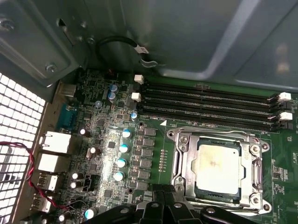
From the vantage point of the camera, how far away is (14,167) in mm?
138

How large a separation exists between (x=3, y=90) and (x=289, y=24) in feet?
0.629

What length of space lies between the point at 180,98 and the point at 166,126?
3.3 cm

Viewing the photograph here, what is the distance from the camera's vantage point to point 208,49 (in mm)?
160

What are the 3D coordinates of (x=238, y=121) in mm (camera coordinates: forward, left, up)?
(189, -92, -7)

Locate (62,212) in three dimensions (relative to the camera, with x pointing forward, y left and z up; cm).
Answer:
(16.9, 8.0, -9.0)

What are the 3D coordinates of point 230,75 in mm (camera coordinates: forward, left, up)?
(189, -84, 40)

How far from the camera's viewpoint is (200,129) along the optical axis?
18.8 centimetres

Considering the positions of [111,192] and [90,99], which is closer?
[111,192]

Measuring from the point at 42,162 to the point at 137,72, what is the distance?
0.424 ft

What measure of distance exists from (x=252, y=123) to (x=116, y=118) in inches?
5.58

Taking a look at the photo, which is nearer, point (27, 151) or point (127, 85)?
point (27, 151)

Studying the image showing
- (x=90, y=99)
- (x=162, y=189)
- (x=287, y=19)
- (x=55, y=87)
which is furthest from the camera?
(x=90, y=99)

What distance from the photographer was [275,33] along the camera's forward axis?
0.128 metres

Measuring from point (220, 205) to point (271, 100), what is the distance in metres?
0.117

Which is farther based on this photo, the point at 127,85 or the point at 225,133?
the point at 127,85

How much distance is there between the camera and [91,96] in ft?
0.669

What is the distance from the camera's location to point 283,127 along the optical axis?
0.173 m

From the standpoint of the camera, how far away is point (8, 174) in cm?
13.3

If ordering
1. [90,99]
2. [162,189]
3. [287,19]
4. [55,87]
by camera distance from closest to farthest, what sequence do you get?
1. [287,19]
2. [162,189]
3. [55,87]
4. [90,99]

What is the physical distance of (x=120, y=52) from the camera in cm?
17.6

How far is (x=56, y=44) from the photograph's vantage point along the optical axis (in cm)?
12.9

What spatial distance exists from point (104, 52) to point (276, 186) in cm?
20.7
